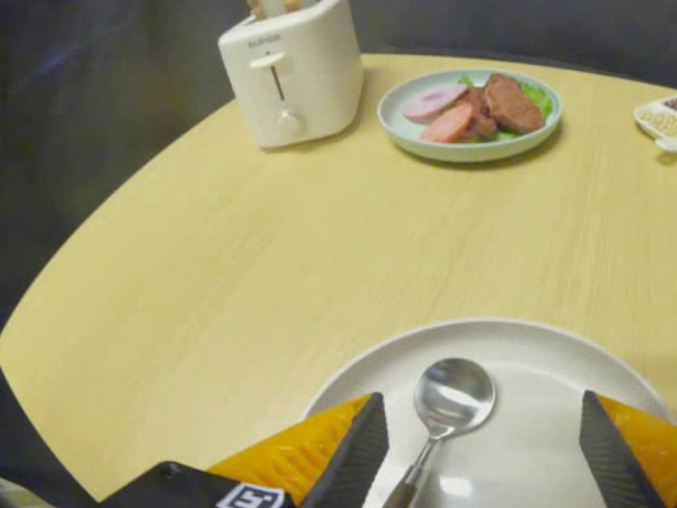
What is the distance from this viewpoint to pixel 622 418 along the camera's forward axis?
0.102 meters

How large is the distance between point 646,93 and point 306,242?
0.505m

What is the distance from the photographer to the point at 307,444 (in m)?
0.116

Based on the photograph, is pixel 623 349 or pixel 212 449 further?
pixel 212 449

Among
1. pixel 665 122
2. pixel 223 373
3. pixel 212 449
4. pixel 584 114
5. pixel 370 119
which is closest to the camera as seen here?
pixel 212 449

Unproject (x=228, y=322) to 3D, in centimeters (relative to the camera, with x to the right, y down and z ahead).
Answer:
(-9.3, 6.2, 32.5)

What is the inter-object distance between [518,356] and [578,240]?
132mm

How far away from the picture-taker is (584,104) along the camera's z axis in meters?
0.416

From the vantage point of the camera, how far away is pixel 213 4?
68.6 cm

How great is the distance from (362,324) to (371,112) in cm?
34.6

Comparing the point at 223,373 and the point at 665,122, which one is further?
the point at 665,122

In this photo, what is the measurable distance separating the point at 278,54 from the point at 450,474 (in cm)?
44.0

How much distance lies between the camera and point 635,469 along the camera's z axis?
7.1 cm

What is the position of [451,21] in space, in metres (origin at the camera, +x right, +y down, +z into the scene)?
(0.158, -0.464, 0.593)

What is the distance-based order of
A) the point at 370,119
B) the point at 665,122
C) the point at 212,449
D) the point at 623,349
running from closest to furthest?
the point at 623,349 < the point at 212,449 < the point at 665,122 < the point at 370,119

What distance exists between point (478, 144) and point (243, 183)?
0.263m

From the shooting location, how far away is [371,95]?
1.809ft

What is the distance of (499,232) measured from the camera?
309 millimetres

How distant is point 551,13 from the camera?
0.473 metres

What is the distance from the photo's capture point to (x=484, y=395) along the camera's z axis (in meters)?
0.209

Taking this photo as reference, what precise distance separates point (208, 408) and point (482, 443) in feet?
0.625

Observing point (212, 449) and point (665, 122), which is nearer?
point (212, 449)

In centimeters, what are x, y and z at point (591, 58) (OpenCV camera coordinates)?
(37.2, -36.9, 49.4)
